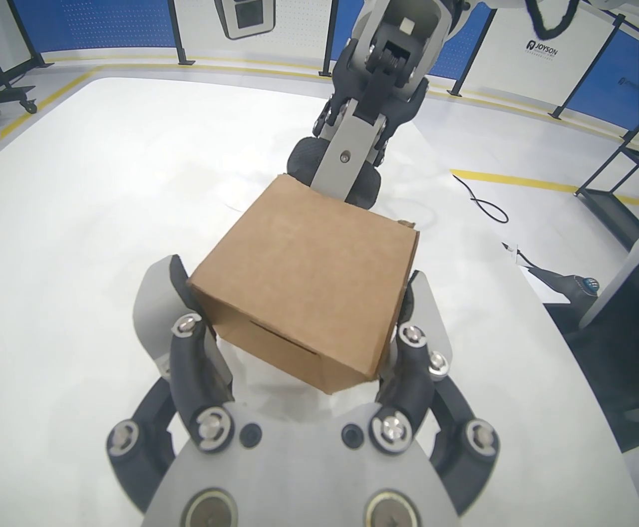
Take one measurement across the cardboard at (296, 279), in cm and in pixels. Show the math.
Real size ≈ 7.9 cm
Edge pixels: (216, 245), (395, 321)
Apparent size = √((395 - 216)² + (321 - 245)²) = 194 px
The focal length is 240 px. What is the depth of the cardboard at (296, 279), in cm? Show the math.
Distance = focal length × real size / apparent size = 240 × 7.9 / 194 = 9.8 cm
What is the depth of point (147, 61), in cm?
223.8
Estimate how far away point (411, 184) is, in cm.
31.3
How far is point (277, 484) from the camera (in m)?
0.048
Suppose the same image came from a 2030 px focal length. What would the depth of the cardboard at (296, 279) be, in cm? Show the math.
Distance = focal length × real size / apparent size = 2030 × 7.9 / 194 = 82.7 cm
